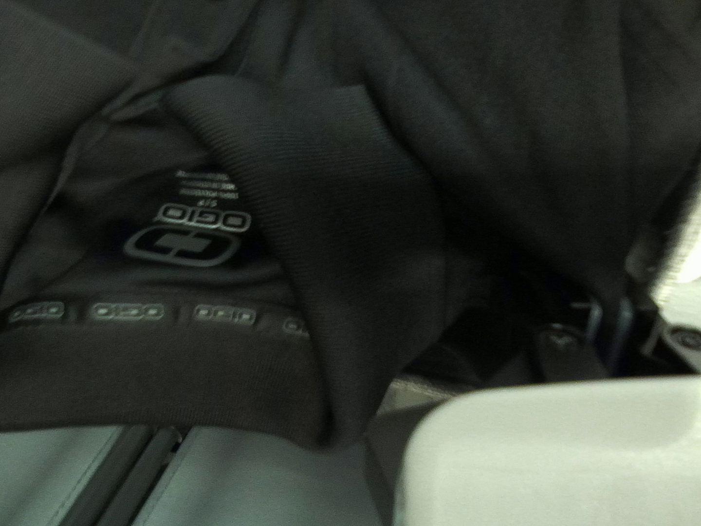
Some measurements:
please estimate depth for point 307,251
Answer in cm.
Roughly 13.1 centimetres from the viewpoint.

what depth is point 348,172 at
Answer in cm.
About 13.0 centimetres from the camera.

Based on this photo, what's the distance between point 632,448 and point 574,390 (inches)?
0.4 inches or so.

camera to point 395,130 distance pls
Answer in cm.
Close to 13.2 centimetres.

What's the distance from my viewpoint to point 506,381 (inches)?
That's 4.1 inches.

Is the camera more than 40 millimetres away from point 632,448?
Yes

